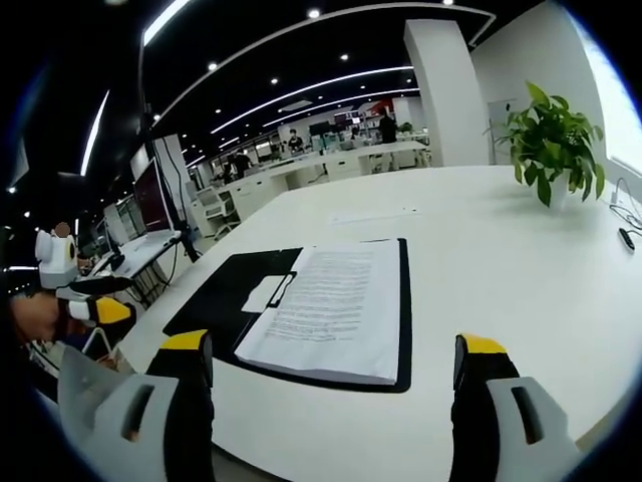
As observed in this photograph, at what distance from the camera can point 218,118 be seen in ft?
14.131

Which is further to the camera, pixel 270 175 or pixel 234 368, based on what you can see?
pixel 270 175

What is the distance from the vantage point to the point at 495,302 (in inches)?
8.62

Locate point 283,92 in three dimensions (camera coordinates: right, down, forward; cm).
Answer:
(-112.7, -377.5, 414.0)

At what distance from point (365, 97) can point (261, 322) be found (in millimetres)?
6950

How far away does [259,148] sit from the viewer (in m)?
5.460

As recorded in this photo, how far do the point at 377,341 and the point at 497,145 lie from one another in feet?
12.007

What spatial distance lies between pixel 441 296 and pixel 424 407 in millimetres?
162

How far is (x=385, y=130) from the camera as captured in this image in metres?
3.917

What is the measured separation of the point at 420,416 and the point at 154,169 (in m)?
0.756

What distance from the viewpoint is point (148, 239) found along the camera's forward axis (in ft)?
1.947

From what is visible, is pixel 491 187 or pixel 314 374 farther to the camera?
pixel 491 187

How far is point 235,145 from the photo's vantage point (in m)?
5.241

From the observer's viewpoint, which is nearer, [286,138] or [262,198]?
[262,198]

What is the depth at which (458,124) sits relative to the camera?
1.936 m

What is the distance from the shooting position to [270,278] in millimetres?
424

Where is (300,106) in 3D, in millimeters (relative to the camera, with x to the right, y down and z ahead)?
(-855, -4148, 5301)

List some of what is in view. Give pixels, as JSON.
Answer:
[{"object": "green potted plant", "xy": [547, 141]}]
